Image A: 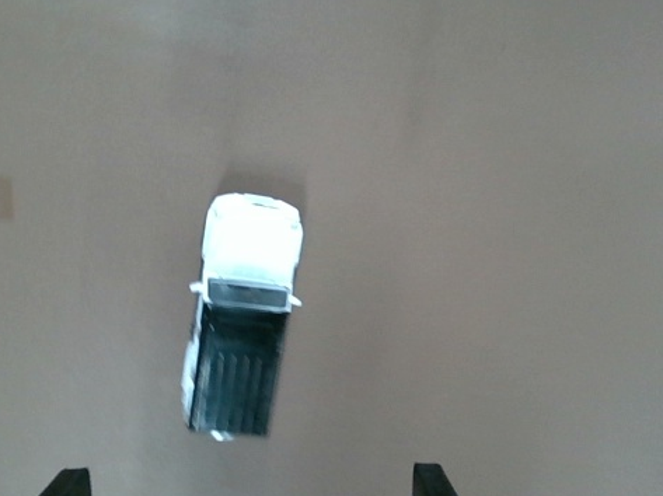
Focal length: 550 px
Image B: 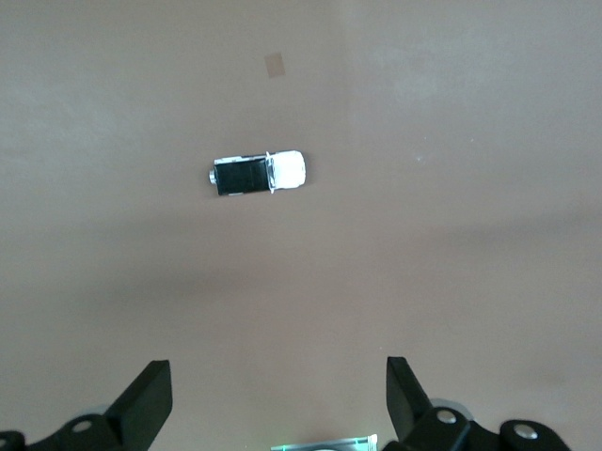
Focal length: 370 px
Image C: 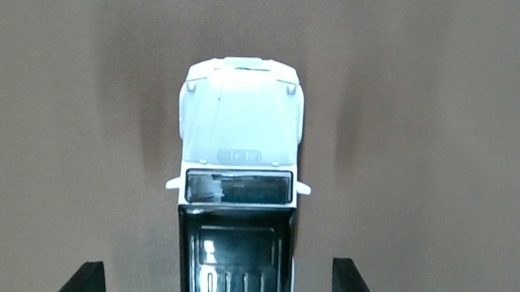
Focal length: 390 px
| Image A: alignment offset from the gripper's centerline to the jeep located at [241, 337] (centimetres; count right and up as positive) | -1.4, 2.0 |
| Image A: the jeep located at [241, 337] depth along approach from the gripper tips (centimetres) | 11.3 |
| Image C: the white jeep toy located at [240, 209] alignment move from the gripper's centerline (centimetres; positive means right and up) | 0.9, 3.4 |
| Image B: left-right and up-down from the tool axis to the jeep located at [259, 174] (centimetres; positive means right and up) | -5.3, 10.9 |
